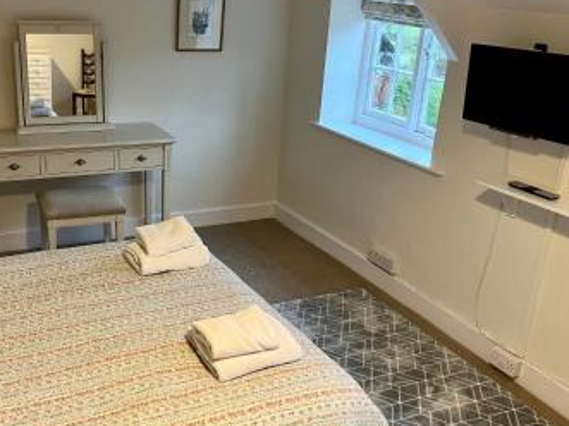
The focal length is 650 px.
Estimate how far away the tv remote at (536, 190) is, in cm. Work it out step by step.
Endpoints: (507, 182), (559, 199)
Actual size ≈ 22.4 cm
Size in the image = √((559 − 507)² + (199 − 182)²) = 55 px
Distance = focal length × actual size ÷ size in the image = 650 × 22.4 ÷ 55 = 264.7 cm
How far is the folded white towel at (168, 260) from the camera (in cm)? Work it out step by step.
Endpoints: (124, 258), (210, 259)
Actual size ≈ 33.8 cm
Size in the image = √((210 − 124)² + (259 − 258)²) = 86 px
Distance = focal length × actual size ÷ size in the image = 650 × 33.8 ÷ 86 = 255.5 cm
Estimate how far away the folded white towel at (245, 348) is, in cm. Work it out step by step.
Endpoints: (197, 355), (288, 328)
Actual size ≈ 28.3 cm
Size in the image = √((288 − 197)² + (355 − 328)²) = 95 px
Distance = focal length × actual size ÷ size in the image = 650 × 28.3 ÷ 95 = 193.6 cm
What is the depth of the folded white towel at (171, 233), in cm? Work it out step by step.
Endpoints: (139, 245), (193, 228)
Actual size ≈ 22.9 cm
Size in the image = √((193 − 139)² + (245 − 228)²) = 57 px
Distance = focal length × actual size ÷ size in the image = 650 × 22.9 ÷ 57 = 261.1 cm
